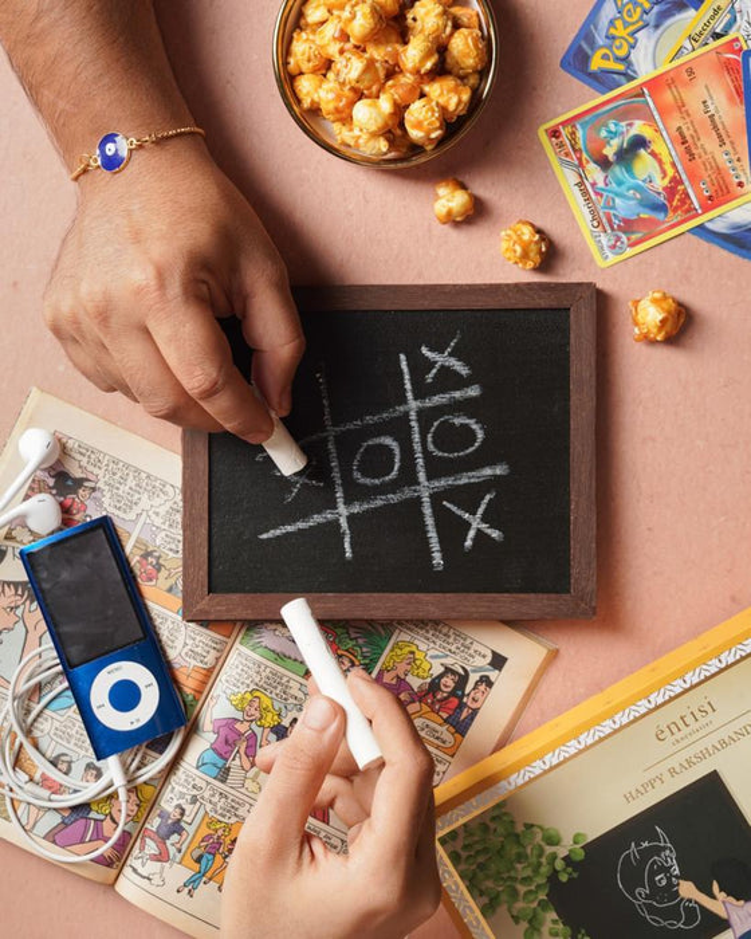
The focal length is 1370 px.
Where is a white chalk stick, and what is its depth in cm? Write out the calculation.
Position in the image: (331, 680)
Opposite edges: (290, 601), (374, 763)
Size in pixels = sqrt((374 - 290)^2 + (763 - 601)^2) = 182 px
Physical size ≈ 6.9 cm
Depth = focal length * physical size / size in pixels = 1370 * 6.9 / 182 = 51.9 cm
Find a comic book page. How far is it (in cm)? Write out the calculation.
Position in the image: (268, 710)
Opposite edges: (116, 887), (514, 629)
Size in pixels = sqrt((514 - 116)^2 + (887 - 629)^2) = 474 px
Physical size ≈ 20.2 cm
Depth = focal length * physical size / size in pixels = 1370 * 20.2 / 474 = 58.4 cm
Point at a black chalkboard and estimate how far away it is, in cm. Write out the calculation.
Position in the image: (411, 458)
Opposite edges: (201, 574), (592, 353)
Size in pixels = sqrt((592 - 201)^2 + (574 - 353)^2) = 449 px
Physical size ≈ 18.4 cm
Depth = focal length * physical size / size in pixels = 1370 * 18.4 / 449 = 56.1 cm
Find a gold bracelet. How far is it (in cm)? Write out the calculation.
Position in the image: (122, 149)
Opposite edges: (71, 173), (200, 128)
Size in pixels = sqrt((200 - 71)^2 + (173 - 128)^2) = 137 px
Physical size ≈ 5.3 cm
Depth = focal length * physical size / size in pixels = 1370 * 5.3 / 137 = 53.0 cm
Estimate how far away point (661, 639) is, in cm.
57.6
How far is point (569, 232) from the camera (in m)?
0.569
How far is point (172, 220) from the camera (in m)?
0.525
